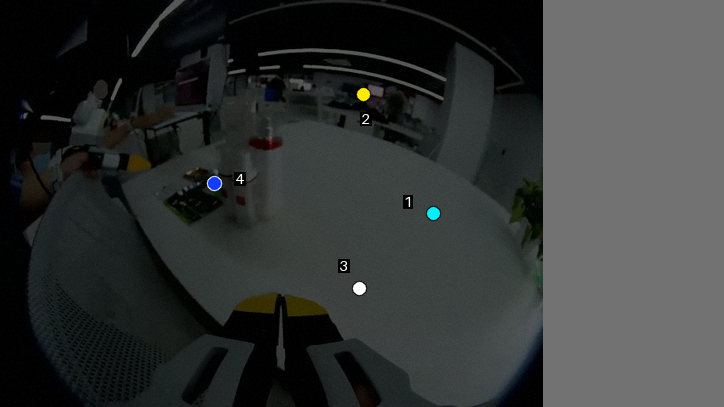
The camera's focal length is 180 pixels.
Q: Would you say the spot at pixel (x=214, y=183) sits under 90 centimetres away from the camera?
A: yep
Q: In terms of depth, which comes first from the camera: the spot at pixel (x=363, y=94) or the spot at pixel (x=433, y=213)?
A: the spot at pixel (x=433, y=213)
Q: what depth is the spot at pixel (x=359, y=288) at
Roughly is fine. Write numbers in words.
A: twenty centimetres
